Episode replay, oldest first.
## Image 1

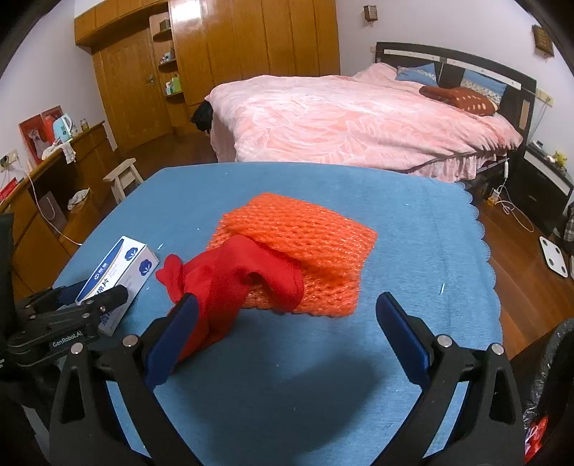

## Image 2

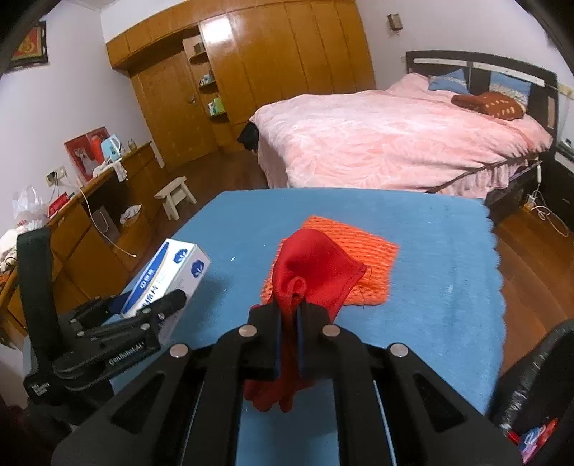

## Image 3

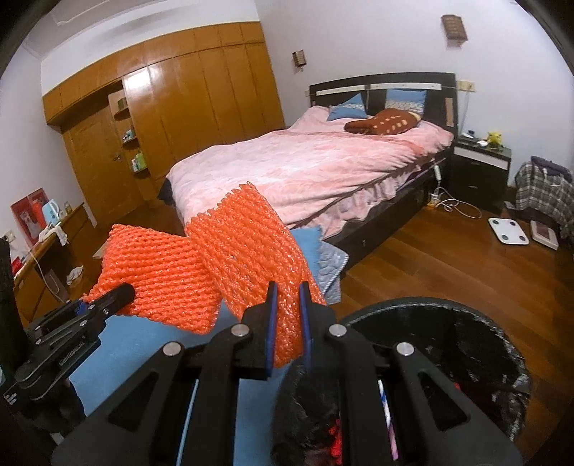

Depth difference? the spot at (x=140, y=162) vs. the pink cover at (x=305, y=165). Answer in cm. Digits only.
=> 157.2
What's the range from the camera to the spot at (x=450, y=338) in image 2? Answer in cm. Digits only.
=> 15.7
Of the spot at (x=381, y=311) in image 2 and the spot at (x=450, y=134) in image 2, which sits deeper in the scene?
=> spot at (x=450, y=134) in image 2
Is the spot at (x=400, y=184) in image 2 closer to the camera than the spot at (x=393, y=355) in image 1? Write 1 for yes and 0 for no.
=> 0
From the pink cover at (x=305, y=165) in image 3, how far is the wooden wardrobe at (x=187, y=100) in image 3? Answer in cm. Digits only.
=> 262.6
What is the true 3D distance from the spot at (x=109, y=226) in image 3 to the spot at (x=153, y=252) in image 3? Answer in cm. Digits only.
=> 387.5
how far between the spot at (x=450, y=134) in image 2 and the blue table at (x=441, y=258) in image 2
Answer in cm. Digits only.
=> 59.3
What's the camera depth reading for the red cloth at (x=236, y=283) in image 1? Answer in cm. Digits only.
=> 14.1
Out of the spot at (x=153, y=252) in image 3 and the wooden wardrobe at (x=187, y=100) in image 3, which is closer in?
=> spot at (x=153, y=252) in image 3
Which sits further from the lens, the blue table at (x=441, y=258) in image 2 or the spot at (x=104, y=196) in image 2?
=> spot at (x=104, y=196) in image 2
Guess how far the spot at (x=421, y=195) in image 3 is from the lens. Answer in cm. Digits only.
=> 127.6
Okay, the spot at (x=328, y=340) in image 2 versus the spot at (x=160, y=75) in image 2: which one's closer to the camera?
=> spot at (x=328, y=340) in image 2
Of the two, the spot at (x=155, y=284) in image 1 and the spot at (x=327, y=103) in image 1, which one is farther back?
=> spot at (x=327, y=103) in image 1
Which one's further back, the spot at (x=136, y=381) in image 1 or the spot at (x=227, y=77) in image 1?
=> spot at (x=227, y=77) in image 1
